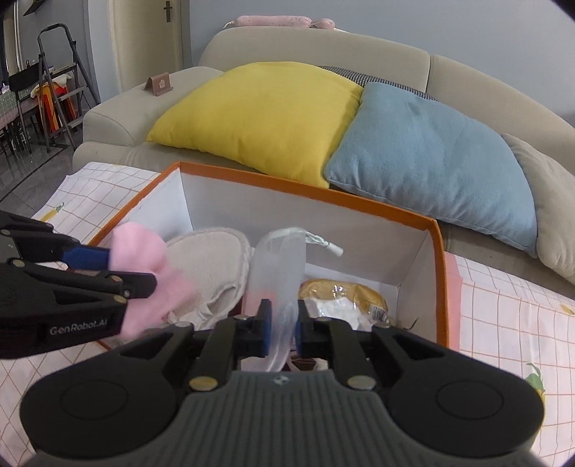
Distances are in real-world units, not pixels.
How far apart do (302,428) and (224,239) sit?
233mm

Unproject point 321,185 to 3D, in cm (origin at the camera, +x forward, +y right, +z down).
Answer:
(40.3, 5.7, -8.7)

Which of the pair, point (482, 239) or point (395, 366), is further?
point (482, 239)

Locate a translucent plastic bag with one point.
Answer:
(278, 266)

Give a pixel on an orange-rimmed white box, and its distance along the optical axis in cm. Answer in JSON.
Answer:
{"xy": [306, 190], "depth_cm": 25.8}

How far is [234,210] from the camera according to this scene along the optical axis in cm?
30.7

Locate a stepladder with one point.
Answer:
(54, 83)

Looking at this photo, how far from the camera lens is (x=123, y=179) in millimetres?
450

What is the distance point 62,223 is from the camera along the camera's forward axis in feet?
1.201

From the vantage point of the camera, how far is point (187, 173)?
0.289 meters

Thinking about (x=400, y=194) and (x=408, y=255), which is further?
(x=400, y=194)

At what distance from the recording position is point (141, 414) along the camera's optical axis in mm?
42

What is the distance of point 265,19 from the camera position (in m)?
0.900

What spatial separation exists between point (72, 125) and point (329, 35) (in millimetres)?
1877

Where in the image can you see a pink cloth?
[143,251]

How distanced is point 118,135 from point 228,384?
0.775 meters

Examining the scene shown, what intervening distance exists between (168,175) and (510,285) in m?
0.498

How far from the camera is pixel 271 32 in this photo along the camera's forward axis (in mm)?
872

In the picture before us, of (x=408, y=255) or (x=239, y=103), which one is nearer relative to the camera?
(x=408, y=255)

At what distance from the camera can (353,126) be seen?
0.426 meters

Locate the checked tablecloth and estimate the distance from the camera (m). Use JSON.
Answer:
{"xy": [503, 323], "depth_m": 0.262}

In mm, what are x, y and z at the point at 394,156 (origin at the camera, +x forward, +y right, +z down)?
(371, 169, -130)
